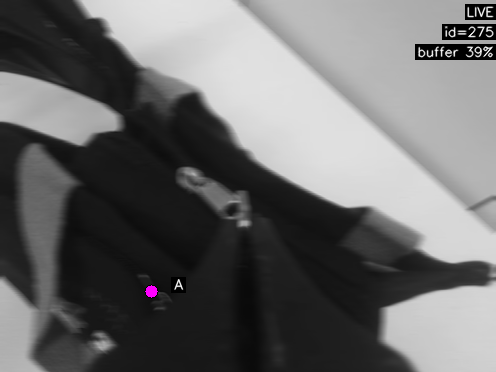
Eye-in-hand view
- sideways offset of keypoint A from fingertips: left 4.1 cm
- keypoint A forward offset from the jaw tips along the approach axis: 3.2 cm
